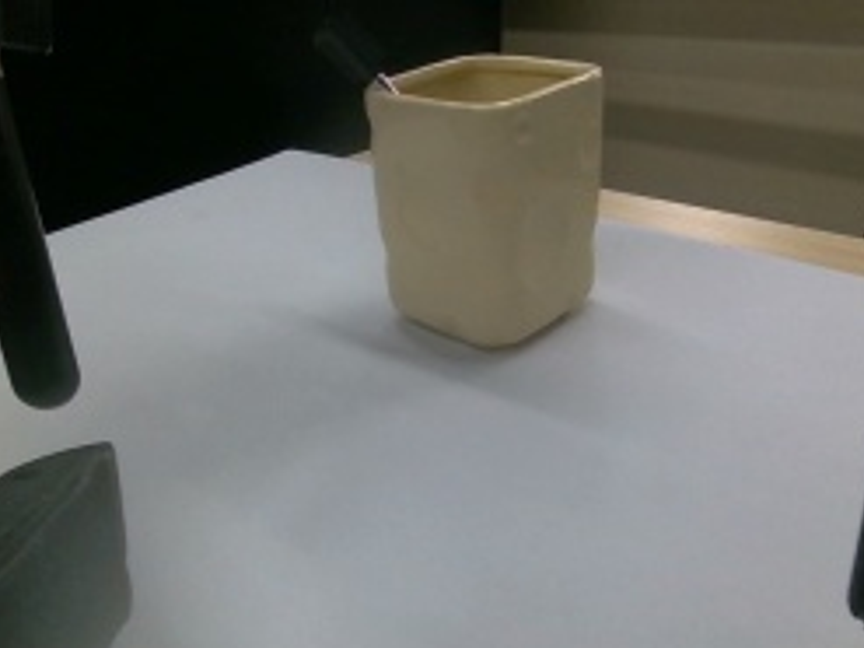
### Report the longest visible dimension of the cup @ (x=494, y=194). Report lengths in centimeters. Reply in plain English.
The estimated length of the cup @ (x=494, y=194) is 13.6 cm.

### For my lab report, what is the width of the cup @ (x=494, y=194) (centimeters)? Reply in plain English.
A grasp on the cup @ (x=494, y=194) requires a jaw opening of about 9.6 cm.

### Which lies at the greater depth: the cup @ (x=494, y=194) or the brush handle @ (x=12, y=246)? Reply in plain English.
Of the pair the cup @ (x=494, y=194) and the brush handle @ (x=12, y=246), the one farther out is the cup.

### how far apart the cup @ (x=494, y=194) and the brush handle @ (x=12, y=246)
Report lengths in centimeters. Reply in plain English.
The vector from the cup @ (x=494, y=194) to the brush handle @ (x=12, y=246) has a length of 18.2 cm.

